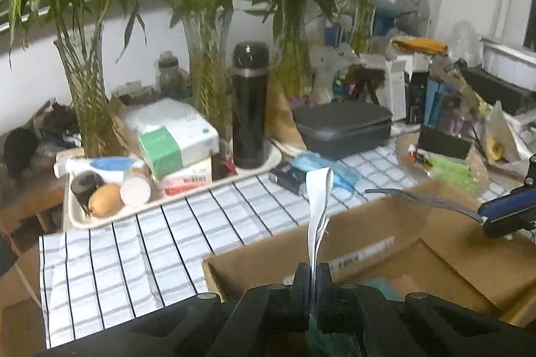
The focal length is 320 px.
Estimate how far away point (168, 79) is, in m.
0.872
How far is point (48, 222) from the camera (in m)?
0.682
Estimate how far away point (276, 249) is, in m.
0.247
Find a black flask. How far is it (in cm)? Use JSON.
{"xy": [251, 55], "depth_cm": 48.7}
